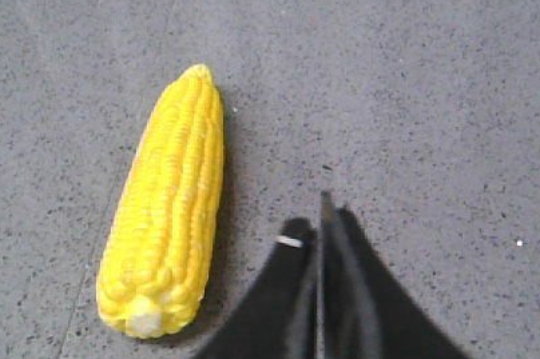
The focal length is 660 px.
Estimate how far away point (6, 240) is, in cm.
35.4
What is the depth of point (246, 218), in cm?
35.6
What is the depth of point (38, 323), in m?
0.31
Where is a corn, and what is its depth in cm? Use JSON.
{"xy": [155, 266], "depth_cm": 27.7}
